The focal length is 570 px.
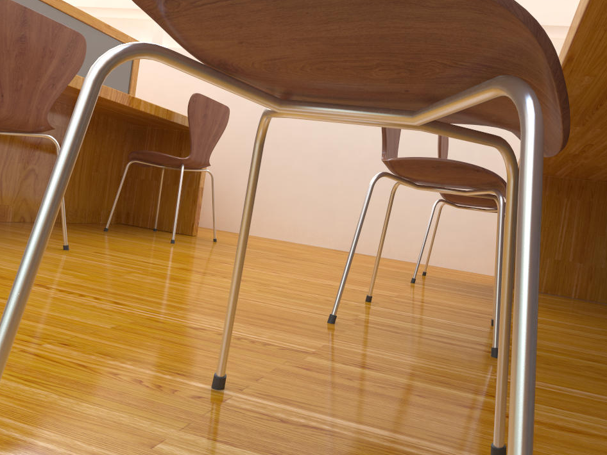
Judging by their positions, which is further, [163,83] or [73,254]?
[163,83]

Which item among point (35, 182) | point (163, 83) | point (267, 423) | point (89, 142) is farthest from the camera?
point (163, 83)

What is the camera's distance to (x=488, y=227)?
3.32 metres

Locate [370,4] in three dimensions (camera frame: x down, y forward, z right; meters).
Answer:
(-0.13, 0.32, 0.04)

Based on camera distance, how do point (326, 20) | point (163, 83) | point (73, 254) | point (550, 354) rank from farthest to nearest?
point (163, 83), point (73, 254), point (550, 354), point (326, 20)

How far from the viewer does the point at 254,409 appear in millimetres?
705

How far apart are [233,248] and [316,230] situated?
40.9 inches

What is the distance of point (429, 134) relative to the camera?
11.3 feet

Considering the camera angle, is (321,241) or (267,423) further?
(321,241)

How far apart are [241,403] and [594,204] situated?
240cm

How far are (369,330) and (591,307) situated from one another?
156 centimetres

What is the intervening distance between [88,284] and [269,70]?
1069 millimetres

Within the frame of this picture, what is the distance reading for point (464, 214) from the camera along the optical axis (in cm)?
336

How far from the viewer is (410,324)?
1.41 metres

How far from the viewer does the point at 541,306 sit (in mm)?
2190

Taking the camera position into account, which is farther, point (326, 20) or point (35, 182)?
point (35, 182)

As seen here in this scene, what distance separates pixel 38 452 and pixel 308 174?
10.5 ft

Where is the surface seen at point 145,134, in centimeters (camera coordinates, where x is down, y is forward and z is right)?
(-51, 317, -88)

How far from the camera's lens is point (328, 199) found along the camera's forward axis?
3629mm

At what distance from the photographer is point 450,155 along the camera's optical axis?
3391 millimetres

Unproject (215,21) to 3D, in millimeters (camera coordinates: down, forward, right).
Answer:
(-133, 368, -57)

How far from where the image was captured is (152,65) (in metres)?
4.04

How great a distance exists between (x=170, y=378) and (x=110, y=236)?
181 cm
